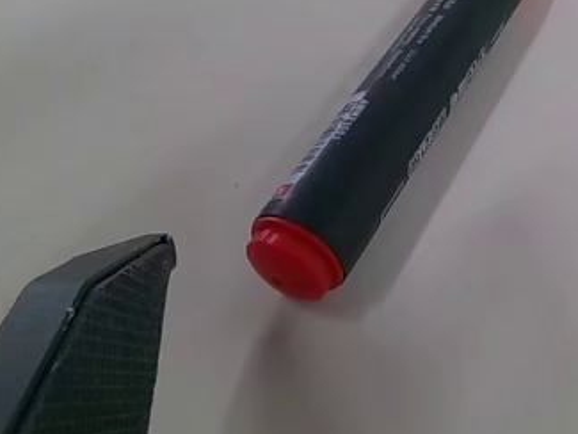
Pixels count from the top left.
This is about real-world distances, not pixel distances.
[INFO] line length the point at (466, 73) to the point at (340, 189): 1.8 inches
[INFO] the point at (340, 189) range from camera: 4.6 inches
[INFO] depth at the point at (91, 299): 3.0 inches
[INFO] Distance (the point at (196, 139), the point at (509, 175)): 2.5 inches
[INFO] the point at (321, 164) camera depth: 4.7 inches
